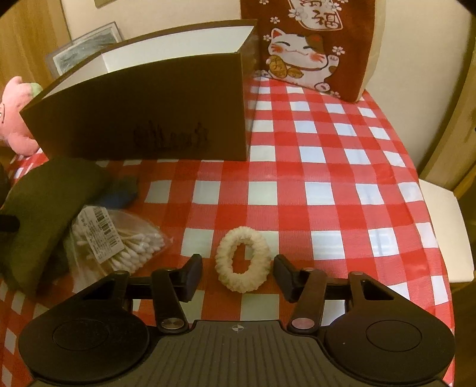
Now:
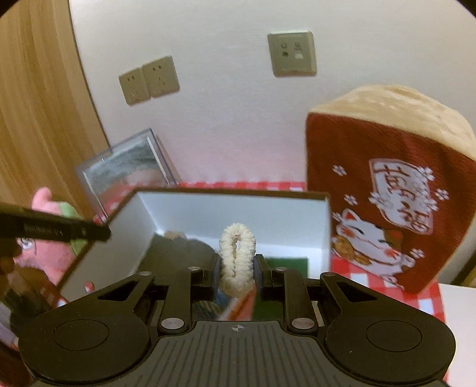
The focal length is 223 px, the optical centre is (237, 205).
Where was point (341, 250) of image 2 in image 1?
[275, 69]
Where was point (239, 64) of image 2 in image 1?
out of view
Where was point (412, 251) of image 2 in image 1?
[334, 49]
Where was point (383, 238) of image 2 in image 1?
[306, 44]
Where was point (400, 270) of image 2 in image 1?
[329, 73]
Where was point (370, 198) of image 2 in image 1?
[289, 14]
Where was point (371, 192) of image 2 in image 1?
[289, 9]
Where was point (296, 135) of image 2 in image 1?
[238, 14]
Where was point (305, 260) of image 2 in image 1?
hidden
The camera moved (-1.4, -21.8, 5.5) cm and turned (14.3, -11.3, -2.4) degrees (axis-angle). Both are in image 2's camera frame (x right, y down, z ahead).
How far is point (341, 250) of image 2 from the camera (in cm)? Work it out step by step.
Match in image 1: (275, 69)
Lens distortion: too large to triangulate
Depth by eye ≈ 31.3 cm
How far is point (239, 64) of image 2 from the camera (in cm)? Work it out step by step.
Match in image 1: out of view, so can't triangulate
Depth by eye ≈ 38.2 cm
